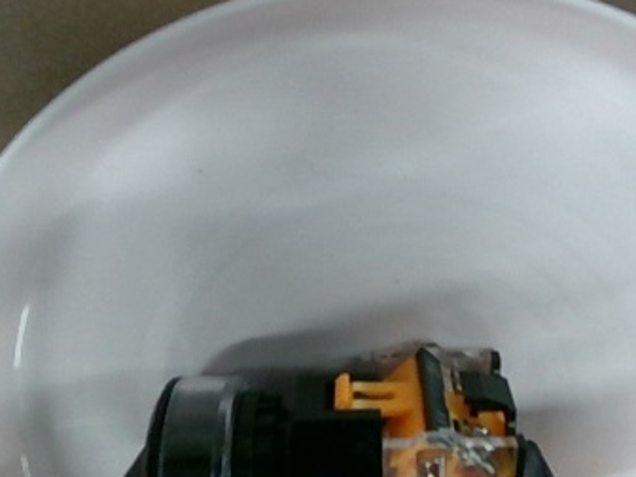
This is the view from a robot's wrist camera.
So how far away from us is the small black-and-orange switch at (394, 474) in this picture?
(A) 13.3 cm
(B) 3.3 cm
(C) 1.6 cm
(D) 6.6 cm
(A) 13.3 cm
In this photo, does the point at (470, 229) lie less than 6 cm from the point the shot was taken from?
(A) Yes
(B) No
(B) No
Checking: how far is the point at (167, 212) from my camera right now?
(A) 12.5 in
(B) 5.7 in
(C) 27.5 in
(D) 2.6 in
(B) 5.7 in
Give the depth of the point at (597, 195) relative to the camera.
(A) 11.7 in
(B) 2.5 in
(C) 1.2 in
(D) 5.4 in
(D) 5.4 in
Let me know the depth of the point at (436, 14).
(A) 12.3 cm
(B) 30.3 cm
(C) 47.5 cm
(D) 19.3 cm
(A) 12.3 cm
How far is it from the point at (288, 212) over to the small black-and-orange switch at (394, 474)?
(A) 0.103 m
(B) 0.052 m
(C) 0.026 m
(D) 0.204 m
(B) 0.052 m
